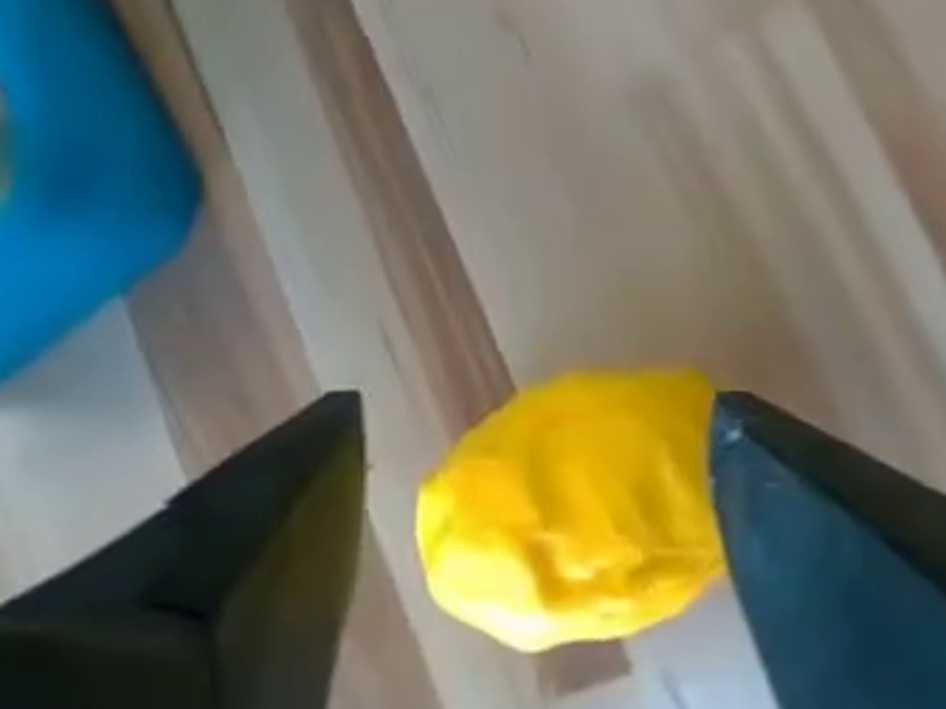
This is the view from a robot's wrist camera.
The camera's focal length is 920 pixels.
<question>How close are the fingertips to the loose lemon at pixel column 575, row 505, distance-wise? Roughly is fine.</question>
<answer>about 43 millimeters</answer>
